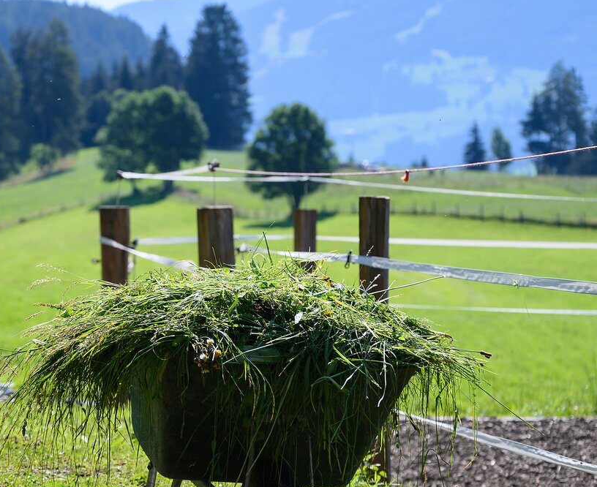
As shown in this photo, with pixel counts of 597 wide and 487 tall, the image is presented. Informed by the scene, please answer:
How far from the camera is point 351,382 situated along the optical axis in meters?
2.69

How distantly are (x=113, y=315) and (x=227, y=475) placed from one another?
2.29ft

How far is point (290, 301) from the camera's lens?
295 cm

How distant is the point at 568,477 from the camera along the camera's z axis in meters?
5.34

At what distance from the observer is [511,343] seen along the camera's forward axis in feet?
59.7

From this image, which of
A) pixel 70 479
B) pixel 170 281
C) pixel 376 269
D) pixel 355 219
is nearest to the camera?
pixel 170 281

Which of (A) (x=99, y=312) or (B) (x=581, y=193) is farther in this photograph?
(B) (x=581, y=193)

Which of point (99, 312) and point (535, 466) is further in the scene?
point (535, 466)

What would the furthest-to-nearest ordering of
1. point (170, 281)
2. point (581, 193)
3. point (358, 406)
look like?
1. point (581, 193)
2. point (170, 281)
3. point (358, 406)

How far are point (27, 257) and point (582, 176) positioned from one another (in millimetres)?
54248

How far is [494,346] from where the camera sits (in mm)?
17827

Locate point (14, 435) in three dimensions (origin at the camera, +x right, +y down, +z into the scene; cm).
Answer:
(-174, 118, 514)

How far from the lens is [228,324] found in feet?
9.19

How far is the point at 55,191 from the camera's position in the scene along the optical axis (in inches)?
3126

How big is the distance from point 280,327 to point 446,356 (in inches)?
23.0

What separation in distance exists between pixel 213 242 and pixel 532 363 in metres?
11.3

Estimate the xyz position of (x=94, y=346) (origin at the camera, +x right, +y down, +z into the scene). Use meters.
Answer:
(-0.70, 0.36, 2.90)

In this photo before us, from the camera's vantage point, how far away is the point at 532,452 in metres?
3.70

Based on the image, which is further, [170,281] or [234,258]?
[234,258]

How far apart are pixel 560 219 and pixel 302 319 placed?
4556 cm

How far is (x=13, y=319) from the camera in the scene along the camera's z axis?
18.5 meters

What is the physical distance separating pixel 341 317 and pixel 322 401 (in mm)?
329

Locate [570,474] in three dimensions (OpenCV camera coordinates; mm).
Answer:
(1782, 1517, 5402)
